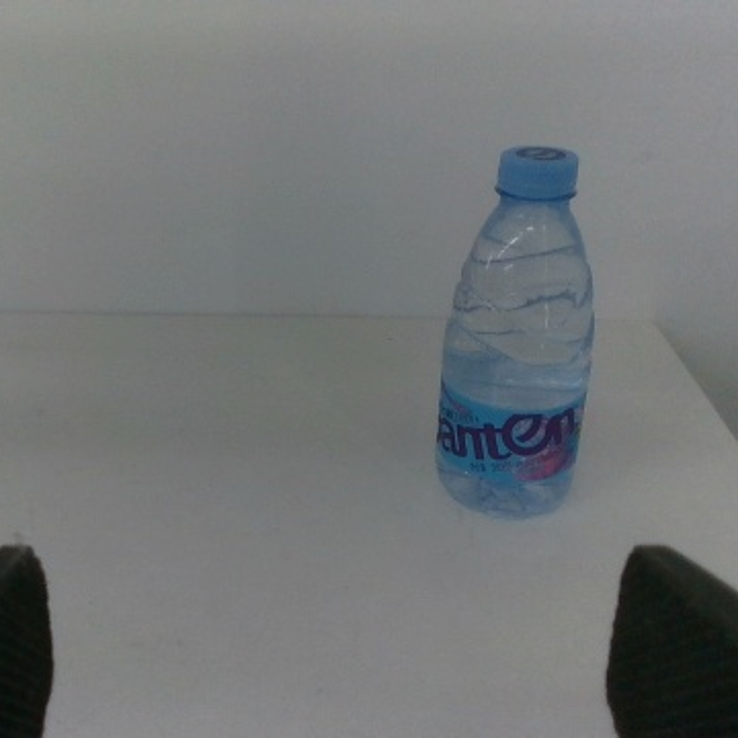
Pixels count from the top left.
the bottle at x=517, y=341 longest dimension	0.171m
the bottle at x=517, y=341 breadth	0.064m
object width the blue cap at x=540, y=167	0.031m
